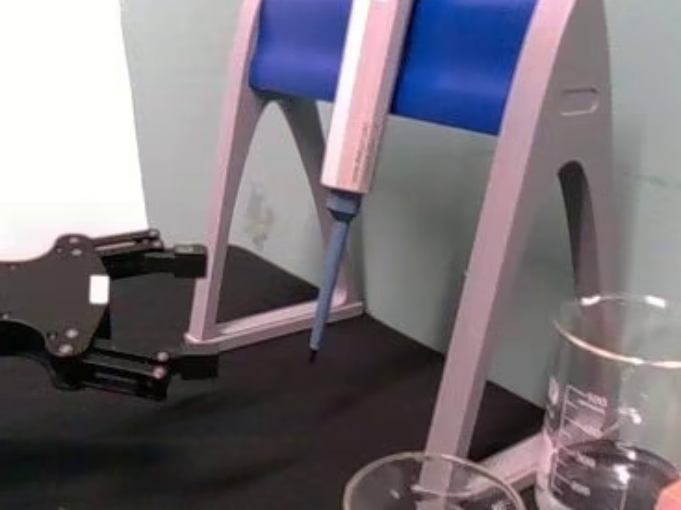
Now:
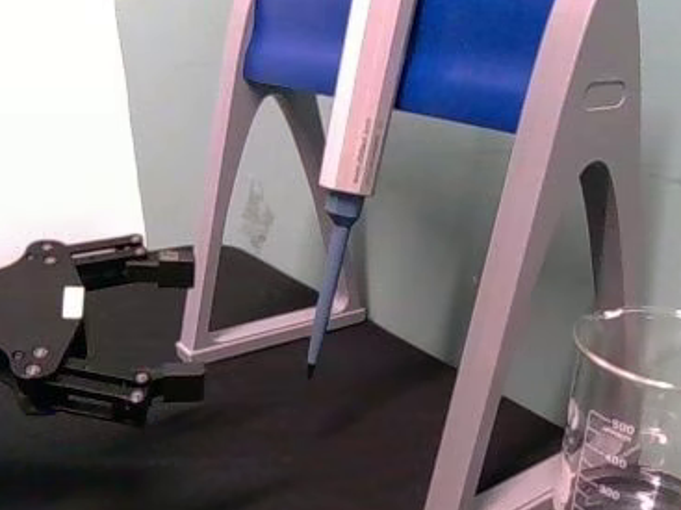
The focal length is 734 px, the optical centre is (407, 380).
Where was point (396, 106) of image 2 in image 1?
[391, 111]
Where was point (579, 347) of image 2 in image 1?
[559, 330]
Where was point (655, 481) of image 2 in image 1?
[631, 455]
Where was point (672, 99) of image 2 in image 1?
[643, 104]
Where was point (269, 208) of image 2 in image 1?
[271, 208]
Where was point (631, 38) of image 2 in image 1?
[602, 50]
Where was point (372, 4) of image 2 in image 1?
[368, 19]
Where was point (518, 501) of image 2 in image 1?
[505, 473]
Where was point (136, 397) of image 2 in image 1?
[158, 373]
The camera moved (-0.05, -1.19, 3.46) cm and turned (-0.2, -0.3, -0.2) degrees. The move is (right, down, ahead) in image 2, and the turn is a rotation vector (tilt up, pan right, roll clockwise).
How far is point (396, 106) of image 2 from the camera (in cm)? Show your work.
Match in image 1: (391, 111)
Lens distortion: small
With the camera's turn undone = (391, 111) rotated by (0.2, 0.3, 0.2) degrees = (396, 108)
Shift in y = 108 − 106 = 2 px, too small to triangulate
Depth by eye ≈ 38.1 cm
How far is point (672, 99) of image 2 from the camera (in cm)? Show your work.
Match in image 1: (643, 104)
Lens distortion: small
With the camera's turn undone = (643, 104) rotated by (0.2, 0.3, 0.2) degrees = (649, 101)
Shift in x = 649 − 672 = -23 px
Pixels from centre = 649 − 407 = 242 px
Depth = (focal length × move right − pixels from centre × move ahead) ÷ shift = (734 × (-0.05) − 242 × 3.46) ÷ (-23) = (-36.7 − 837.32) ÷ (-23) = -874.02 ÷ (-23) = 38.0 cm
